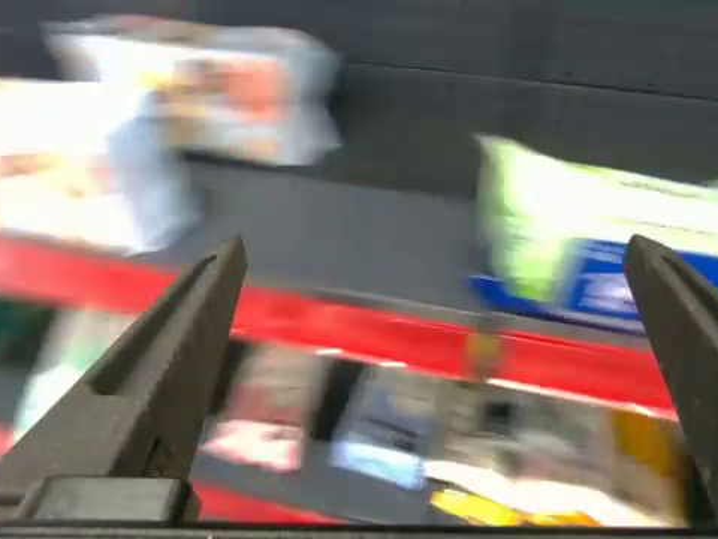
- Quick one: depth of the surface at [304, 298] in cm? Leave out the unit.
= 35.7
- Given the surface at [169, 451] and the surface at [102, 274], return the one closer to the camera.
= surface at [169, 451]
- Would you say the surface at [277, 166] is behind the surface at [361, 455], depth-wise, from the camera's view? Answer yes or no.
= no
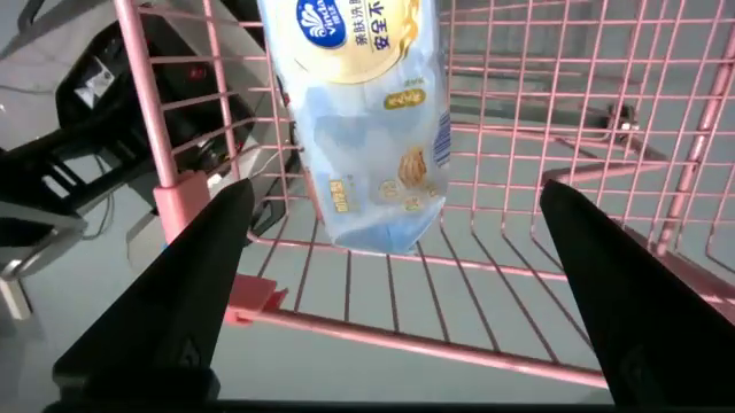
- Quick one: depth of the surface at [109, 24] in cm? Leave out the unit.
= 72.9
- Given the surface at [381, 242] and the surface at [61, 118], return the one closer to the camera.
= surface at [381, 242]
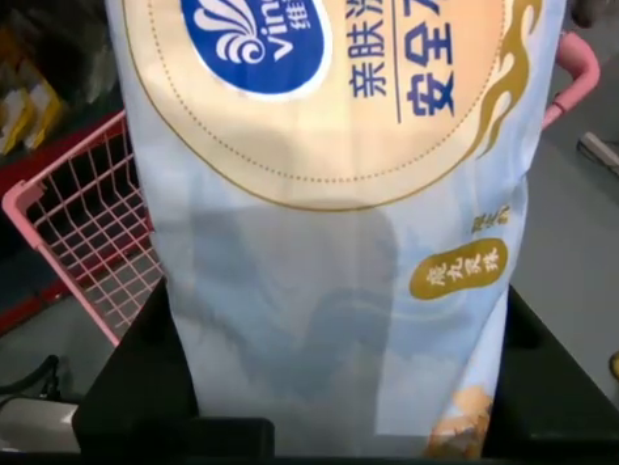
- Quick one: depth of the surface at [32, 24] in cm? Leave out the unit.
= 77.1
- Given the surface at [68, 106] and the surface at [21, 308], return the one closer to the camera.
= surface at [68, 106]
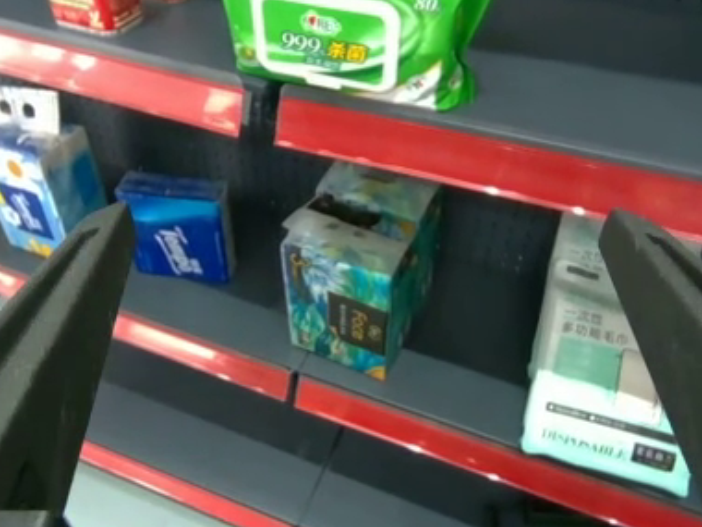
- Quick one: depth of the white pouch located at [605, 355] in cm? Leave out the unit.
= 69.9
- Given the blue box located at [180, 224] and the teal box located at [361, 274], return the one closer to the camera.
= teal box
